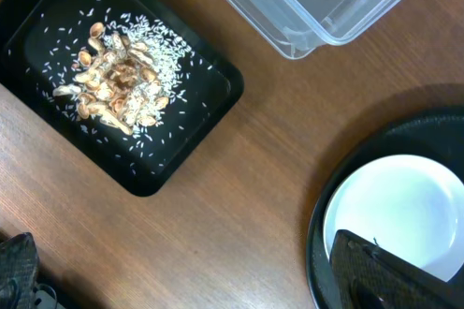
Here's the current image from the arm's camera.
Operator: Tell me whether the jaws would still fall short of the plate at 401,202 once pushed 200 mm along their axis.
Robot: Yes
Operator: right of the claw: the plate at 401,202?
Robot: Yes
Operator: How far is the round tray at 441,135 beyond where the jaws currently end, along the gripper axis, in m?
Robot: The round tray at 441,135: 0.272 m.
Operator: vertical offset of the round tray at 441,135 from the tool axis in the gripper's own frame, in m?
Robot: It's 0.087 m down in the gripper's frame.
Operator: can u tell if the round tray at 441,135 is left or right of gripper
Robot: Easy: right.
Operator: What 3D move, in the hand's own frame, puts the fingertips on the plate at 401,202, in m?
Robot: It's 0.275 m right, 0.167 m down and 0.241 m forward.
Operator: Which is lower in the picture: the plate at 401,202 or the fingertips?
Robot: The fingertips are lower in the picture.
